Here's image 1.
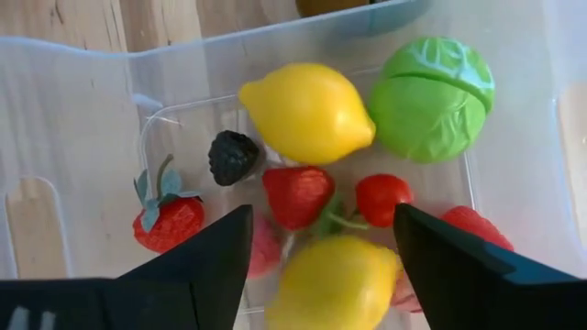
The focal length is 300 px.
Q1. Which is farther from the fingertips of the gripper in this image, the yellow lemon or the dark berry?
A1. dark berry

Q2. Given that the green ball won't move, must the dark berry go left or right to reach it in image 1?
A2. right

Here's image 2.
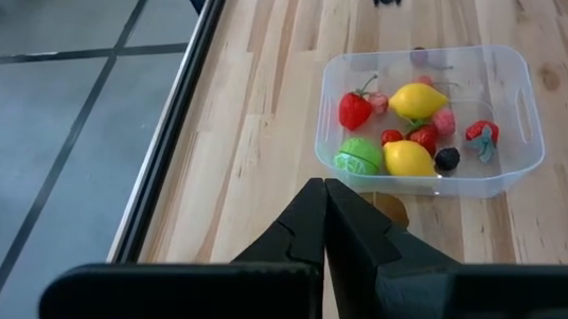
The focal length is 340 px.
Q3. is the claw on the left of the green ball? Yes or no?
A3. yes

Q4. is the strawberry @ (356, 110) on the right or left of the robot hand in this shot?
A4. right

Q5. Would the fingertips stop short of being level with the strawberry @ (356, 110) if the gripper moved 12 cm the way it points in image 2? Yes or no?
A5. yes

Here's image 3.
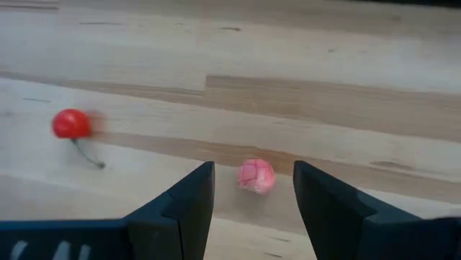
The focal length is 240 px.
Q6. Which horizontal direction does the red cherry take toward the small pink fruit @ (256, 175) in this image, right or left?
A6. right

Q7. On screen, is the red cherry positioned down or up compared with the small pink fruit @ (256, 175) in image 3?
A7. up

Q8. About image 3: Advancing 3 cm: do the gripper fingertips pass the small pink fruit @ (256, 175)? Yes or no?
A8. no

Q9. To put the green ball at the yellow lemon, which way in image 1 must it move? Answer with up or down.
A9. down

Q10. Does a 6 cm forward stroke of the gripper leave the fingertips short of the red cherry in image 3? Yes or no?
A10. yes

